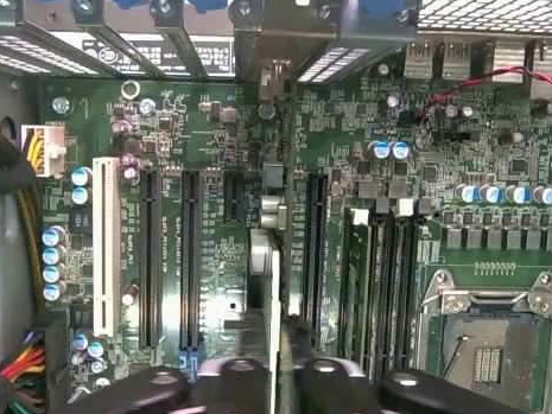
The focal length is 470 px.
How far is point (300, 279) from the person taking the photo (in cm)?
23.9

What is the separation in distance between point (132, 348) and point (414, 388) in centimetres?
17.4

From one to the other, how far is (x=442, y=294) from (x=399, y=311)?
0.076 ft

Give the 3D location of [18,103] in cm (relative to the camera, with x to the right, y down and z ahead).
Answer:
(-12.1, -4.8, 21.1)

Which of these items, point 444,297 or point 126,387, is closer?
point 126,387

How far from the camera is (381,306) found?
0.245 meters

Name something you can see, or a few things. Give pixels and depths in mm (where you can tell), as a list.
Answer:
- gpu (277, 298)
- green motherboard (230, 132): 228 mm
- CPU socket (492, 335): 252 mm

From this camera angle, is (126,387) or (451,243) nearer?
(126,387)

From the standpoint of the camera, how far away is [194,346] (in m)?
0.240

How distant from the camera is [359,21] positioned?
119mm

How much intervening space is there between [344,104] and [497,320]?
0.138m

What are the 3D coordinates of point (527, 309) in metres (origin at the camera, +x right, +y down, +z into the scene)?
(0.131, 0.053, 0.252)

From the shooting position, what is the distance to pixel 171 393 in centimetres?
9.7

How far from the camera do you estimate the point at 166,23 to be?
0.117 metres

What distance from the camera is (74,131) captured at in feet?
0.727

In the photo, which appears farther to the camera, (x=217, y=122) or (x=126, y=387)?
(x=217, y=122)

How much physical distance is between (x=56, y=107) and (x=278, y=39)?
0.141 meters

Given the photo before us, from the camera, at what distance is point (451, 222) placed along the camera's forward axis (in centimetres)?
24.3
